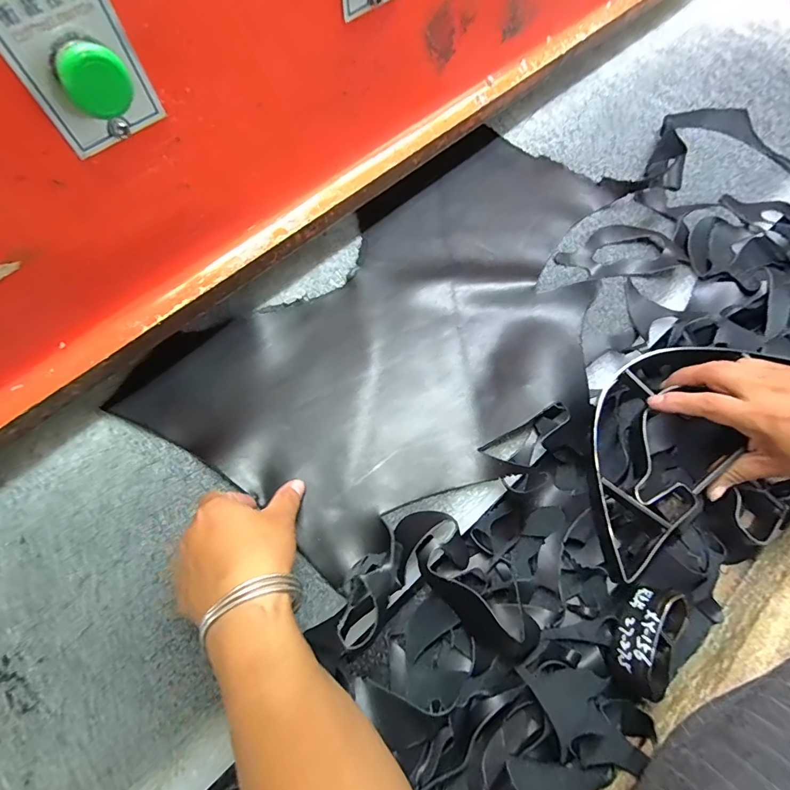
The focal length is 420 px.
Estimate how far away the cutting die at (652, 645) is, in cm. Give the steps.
Edge pixels: (661, 591), (632, 696)
Real span ≈ 8.4 cm
Apparent span = sqrt((661 - 632)^2 + (696 - 591)^2) = 109 px
Distance from the camera = focal length * real span / apparent span = 420 * 8.4 / 109 = 32.4 cm
